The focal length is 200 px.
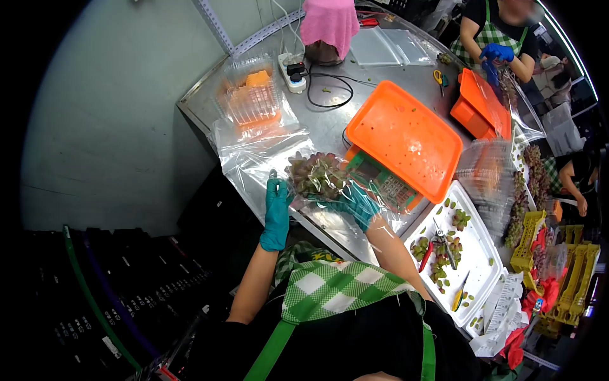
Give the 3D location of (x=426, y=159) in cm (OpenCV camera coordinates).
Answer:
(27.9, -9.2, 44.0)

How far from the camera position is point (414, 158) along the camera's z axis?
437mm

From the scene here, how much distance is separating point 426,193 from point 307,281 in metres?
0.36

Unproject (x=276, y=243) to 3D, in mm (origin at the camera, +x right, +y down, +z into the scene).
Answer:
(-80, 93, 362)

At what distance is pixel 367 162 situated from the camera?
18.67 inches

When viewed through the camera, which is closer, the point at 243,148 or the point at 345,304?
the point at 345,304

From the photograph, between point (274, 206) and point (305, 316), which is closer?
point (305, 316)

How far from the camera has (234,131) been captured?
0.55m

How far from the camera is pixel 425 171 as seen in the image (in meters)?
0.43

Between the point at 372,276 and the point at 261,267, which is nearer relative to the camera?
the point at 372,276

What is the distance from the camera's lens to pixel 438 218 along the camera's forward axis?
515mm

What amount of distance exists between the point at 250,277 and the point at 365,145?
1.225 feet

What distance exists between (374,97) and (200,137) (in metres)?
0.79

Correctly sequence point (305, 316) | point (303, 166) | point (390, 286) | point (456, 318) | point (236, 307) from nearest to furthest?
point (305, 316)
point (390, 286)
point (236, 307)
point (303, 166)
point (456, 318)

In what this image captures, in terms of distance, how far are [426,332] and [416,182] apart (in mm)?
350

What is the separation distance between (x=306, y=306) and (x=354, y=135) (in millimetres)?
360

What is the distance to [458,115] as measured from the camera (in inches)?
21.13

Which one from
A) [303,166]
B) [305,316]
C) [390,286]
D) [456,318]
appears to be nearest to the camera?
[305,316]

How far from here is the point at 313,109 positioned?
0.56 metres

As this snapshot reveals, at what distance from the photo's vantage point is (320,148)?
541 millimetres

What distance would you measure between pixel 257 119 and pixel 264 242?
1.165 feet

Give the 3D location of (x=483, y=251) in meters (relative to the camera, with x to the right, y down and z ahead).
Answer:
(0.641, 0.217, 0.522)

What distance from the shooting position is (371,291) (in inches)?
8.10
